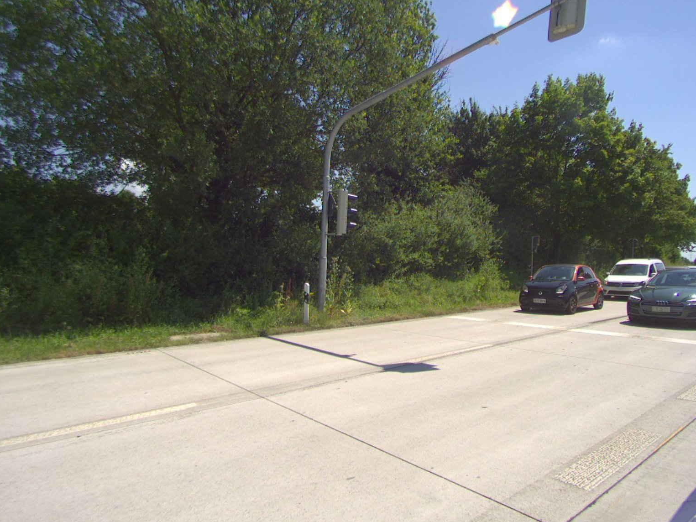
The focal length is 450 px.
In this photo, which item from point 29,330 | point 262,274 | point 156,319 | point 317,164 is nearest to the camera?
point 29,330

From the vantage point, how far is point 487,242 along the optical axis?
22.3m

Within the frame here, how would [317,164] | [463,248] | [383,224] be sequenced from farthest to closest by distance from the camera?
[463,248]
[383,224]
[317,164]

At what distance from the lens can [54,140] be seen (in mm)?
11869

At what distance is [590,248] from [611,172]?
607 centimetres

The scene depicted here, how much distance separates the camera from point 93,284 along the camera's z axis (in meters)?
10.1

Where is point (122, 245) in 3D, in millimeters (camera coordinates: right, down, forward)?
(-5791, -396, 11694)

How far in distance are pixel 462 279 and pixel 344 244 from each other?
22.9 ft

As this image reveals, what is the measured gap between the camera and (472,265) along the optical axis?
22.5 meters

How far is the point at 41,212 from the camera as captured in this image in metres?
11.5

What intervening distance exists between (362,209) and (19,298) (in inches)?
518

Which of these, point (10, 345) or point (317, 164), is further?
point (317, 164)

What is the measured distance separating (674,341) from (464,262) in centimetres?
1348

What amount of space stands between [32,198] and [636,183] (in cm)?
2767

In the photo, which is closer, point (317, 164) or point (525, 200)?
point (317, 164)

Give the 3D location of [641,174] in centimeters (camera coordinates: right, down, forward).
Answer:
(1541, -435, 2375)

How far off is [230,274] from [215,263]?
1068mm

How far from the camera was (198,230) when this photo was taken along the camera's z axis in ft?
42.7

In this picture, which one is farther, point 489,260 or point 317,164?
point 489,260

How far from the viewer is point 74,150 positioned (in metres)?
10.9

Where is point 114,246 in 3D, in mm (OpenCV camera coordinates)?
(-6160, -362, 11995)

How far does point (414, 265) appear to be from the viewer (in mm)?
18921

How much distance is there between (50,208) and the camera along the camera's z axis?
12.5m
